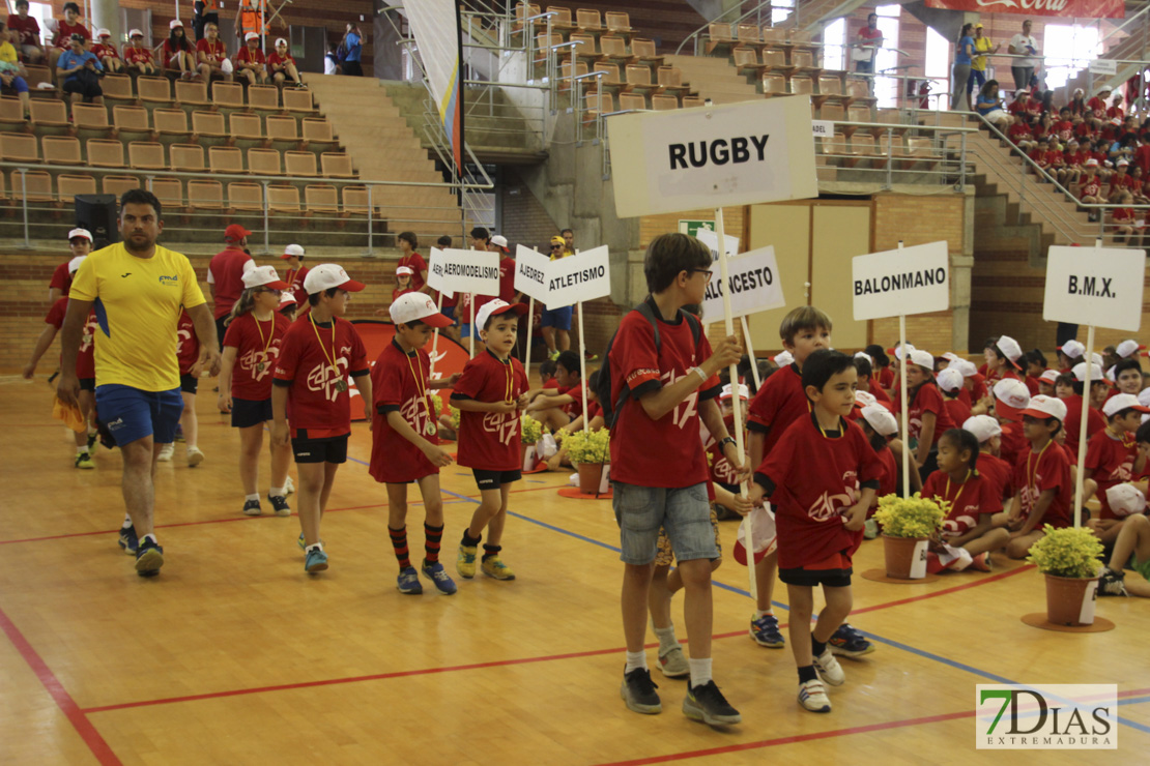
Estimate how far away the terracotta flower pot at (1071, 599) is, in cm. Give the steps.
Opposite edges: (1046, 596), (1095, 596)
True size: about 27.3 cm
Size in pixels = 1095 - 1046 = 49 px
Focal length: about 1040 px
Depth = focal length * true size / size in pixels = 1040 * 27.3 / 49 = 579.4 cm
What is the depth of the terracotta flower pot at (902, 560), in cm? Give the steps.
Opposite edges: (884, 557), (926, 557)
True size: about 26.9 cm
Size in pixels = 926 - 884 = 42 px
Depth = focal length * true size / size in pixels = 1040 * 26.9 / 42 = 666.1 cm
